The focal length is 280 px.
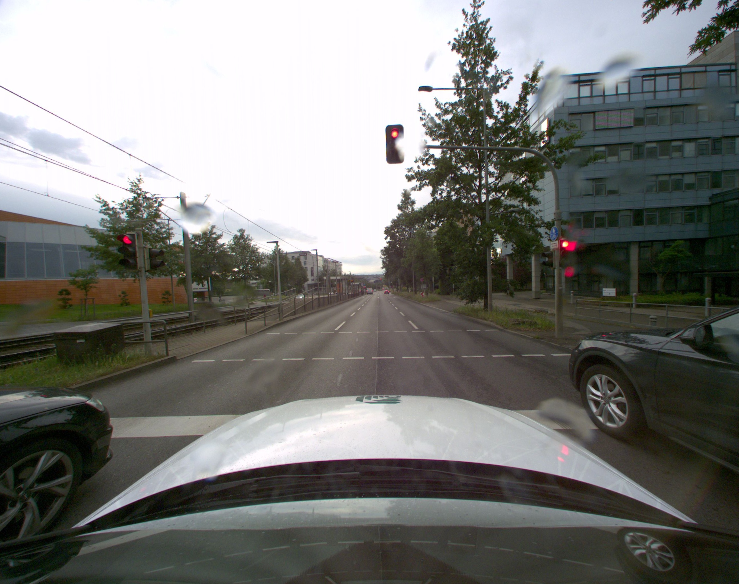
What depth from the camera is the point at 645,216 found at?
28.7 meters

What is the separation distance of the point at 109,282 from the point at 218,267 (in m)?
14.8

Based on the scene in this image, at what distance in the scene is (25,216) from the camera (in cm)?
4747

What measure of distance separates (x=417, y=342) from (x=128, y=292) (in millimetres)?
50147

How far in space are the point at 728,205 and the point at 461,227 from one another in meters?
32.2

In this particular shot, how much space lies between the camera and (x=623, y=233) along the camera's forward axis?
2894 centimetres

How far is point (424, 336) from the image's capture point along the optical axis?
929 cm

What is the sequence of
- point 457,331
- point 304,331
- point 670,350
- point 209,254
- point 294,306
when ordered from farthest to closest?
1. point 209,254
2. point 294,306
3. point 304,331
4. point 457,331
5. point 670,350

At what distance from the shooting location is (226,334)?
34.5 feet

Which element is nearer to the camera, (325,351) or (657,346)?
(657,346)

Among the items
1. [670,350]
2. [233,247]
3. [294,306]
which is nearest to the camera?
[670,350]

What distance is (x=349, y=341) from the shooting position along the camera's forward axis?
862 cm

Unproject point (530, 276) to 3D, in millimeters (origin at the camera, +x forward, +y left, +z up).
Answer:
(53472, -30203, 2582)

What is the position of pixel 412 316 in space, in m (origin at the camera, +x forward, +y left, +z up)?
(16.14, -2.21, -1.53)

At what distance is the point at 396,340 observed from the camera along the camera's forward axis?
8.71 m

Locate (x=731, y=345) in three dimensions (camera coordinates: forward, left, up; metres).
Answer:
(1.95, -2.51, -0.38)

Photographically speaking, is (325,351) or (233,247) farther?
(233,247)

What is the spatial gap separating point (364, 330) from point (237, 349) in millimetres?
4623

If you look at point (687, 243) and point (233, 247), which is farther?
point (233, 247)

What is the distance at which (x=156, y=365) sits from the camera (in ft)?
19.4

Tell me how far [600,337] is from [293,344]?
23.5 ft

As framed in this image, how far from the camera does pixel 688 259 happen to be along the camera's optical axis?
29.2 metres

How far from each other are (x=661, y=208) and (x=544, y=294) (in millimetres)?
15105
